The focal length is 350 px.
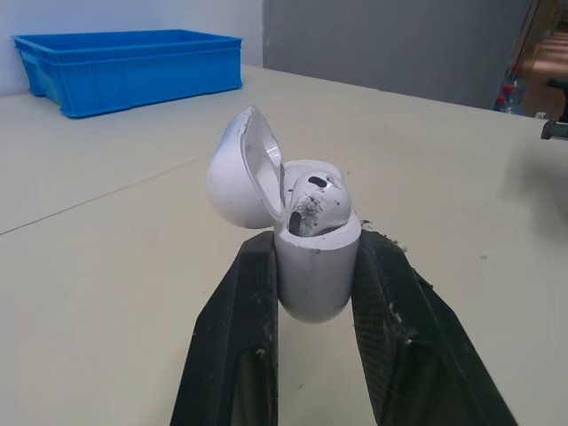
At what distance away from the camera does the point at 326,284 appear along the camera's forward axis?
0.078 metres

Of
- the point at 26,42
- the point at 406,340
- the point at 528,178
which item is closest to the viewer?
the point at 406,340

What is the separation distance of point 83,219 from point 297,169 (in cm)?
24.2

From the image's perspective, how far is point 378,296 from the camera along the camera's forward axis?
0.220ft

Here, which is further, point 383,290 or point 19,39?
point 19,39

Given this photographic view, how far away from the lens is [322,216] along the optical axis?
7.6 centimetres

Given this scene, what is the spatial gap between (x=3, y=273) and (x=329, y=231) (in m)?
0.235

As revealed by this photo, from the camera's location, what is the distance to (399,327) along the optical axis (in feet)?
0.203

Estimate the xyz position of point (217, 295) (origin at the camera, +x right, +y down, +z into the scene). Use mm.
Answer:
(-13, 16, 68)

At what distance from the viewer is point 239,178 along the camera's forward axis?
7.3 cm

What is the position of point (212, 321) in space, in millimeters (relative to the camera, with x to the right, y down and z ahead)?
(-14, 21, 65)

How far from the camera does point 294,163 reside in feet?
0.303

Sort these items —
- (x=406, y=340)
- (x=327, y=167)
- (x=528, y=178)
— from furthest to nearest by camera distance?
1. (x=528, y=178)
2. (x=327, y=167)
3. (x=406, y=340)

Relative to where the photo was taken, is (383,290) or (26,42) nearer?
(383,290)

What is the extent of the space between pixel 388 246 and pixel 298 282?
0.84 inches

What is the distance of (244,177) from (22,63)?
700mm

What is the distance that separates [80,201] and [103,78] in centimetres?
26.3

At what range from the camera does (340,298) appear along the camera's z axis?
0.272 ft

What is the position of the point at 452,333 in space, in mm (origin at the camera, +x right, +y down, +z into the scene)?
(30, 22, 63)

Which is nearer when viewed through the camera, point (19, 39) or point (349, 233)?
point (349, 233)

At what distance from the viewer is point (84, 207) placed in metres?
0.284

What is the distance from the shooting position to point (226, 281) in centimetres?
7.0

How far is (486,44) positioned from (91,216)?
921 mm
